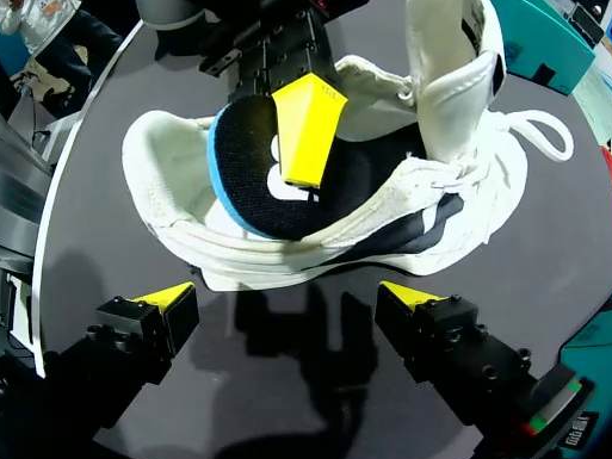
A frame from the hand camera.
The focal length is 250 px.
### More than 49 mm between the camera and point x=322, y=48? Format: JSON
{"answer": true}

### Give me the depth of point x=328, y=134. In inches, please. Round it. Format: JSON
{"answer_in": 4}

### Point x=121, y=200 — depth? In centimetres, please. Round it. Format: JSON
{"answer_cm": 20}

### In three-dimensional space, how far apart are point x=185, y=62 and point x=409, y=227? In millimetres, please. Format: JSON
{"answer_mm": 334}

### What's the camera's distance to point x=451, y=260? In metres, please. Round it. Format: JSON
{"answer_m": 0.17}

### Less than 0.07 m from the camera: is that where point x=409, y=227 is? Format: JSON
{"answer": false}

